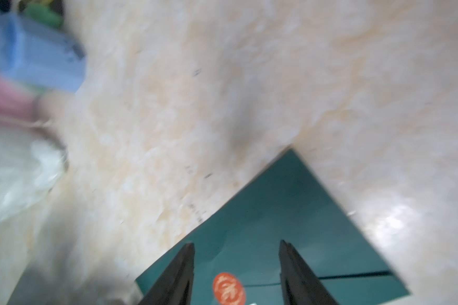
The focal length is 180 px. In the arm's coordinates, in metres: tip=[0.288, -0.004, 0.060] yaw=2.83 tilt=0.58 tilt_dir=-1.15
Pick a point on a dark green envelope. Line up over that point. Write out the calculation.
Dark green envelope: at (283, 207)
Where the gripper would land: (257, 217)
Gap right in the picture ≈ 0.020 m
Gap up in the picture ≈ 0.011 m
Picture right, in the arm's axes = (cos(yaw), sin(yaw)) = (cos(2.83), sin(2.83)) = (-0.952, 0.307)
Picture up, in the arm's axes = (-sin(yaw), cos(yaw)) = (-0.307, -0.952)
Move = gap right * picture right + gap up * picture up = 0.020 * (-0.952, 0.307) + 0.011 * (-0.307, -0.952) = (-0.022, -0.004) m
Target = tip + move = (0.288, -0.004) + (-0.022, -0.004) = (0.266, -0.008) m
Distance to move = sqrt((-0.022)^2 + (-0.004)^2) = 0.022 m
Lined up before moving (within 0.02 m)? 0.022 >= 0.02, so no
